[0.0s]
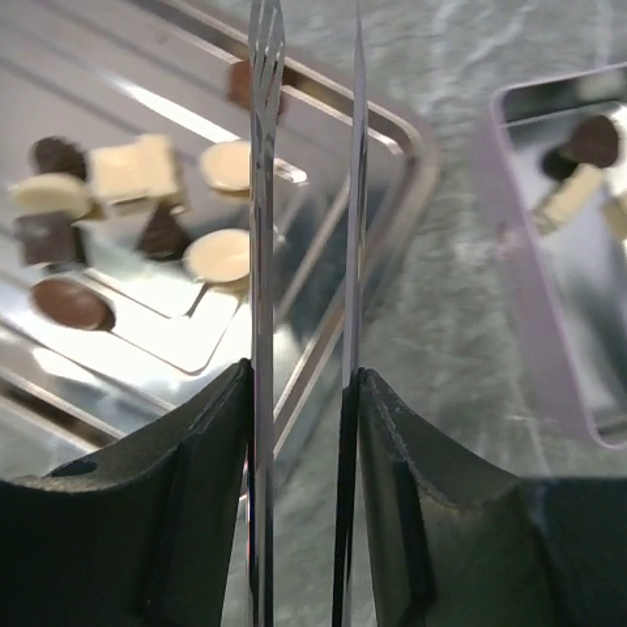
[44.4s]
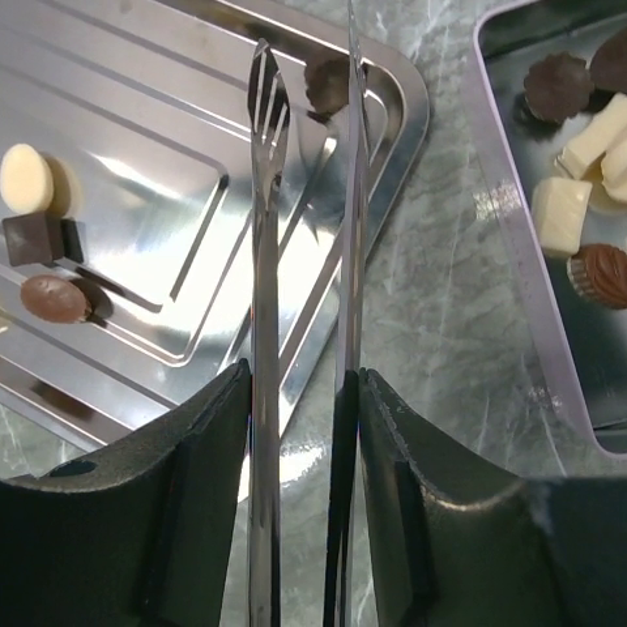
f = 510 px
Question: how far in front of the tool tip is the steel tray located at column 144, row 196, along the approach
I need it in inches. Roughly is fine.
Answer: Approx. 6 inches.

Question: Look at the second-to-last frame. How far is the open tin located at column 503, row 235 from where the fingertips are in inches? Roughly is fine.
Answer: Approx. 7 inches.

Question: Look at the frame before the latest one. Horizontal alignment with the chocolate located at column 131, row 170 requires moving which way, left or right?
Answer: Left.

